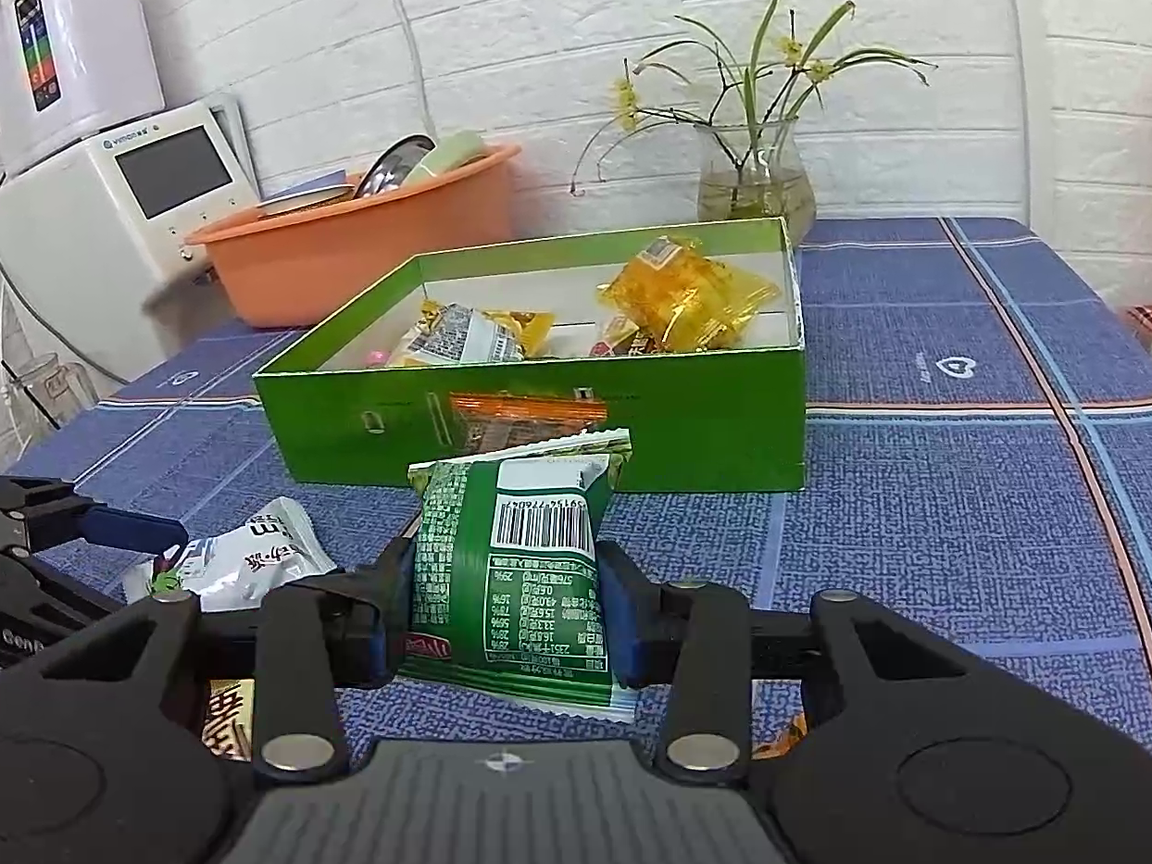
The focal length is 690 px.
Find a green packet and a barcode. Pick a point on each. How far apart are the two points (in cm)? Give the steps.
Green packet: pixel (505, 610), depth ≈ 11.6 cm
Barcode: pixel (526, 522), depth ≈ 12.5 cm
Difference across the image ≈ 1.4 cm
Depth difference = 12.5 - 11.6 = 0.9 cm
Distance = √(difference across the image² + depth difference²) = √(1.4² + 0.9²) = 1.7 cm
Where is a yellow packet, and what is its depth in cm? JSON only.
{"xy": [690, 300], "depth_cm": 32.9}
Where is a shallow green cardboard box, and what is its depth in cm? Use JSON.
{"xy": [716, 421], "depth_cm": 27.9}
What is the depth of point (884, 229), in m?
0.59
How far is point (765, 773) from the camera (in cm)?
5.3
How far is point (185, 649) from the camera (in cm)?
7.5
